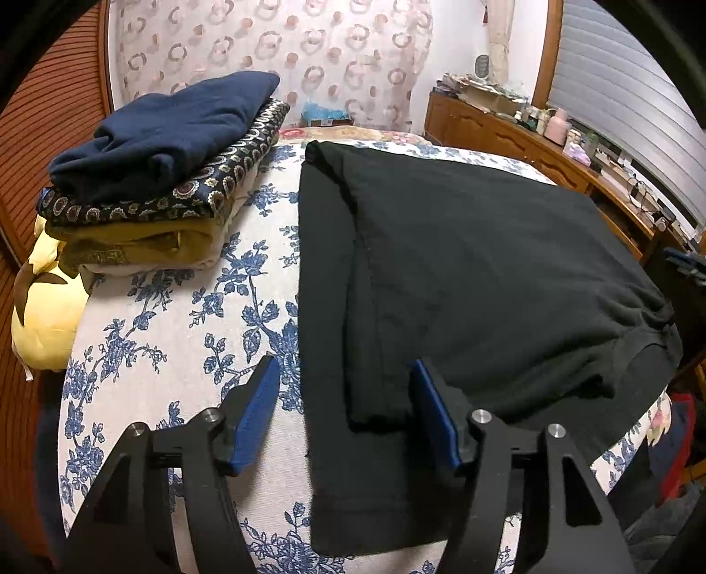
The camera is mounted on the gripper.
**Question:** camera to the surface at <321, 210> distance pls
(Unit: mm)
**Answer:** Estimated at 204 millimetres.

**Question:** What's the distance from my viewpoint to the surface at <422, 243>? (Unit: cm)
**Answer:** Approximately 17.4 centimetres.

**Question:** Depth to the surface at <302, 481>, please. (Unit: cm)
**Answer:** 9.1 centimetres.

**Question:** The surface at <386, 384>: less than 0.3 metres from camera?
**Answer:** Yep

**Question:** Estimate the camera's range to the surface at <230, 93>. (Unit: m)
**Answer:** 0.187 metres.

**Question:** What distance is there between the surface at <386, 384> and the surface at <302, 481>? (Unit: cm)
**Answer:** Looks like 5.5 centimetres.

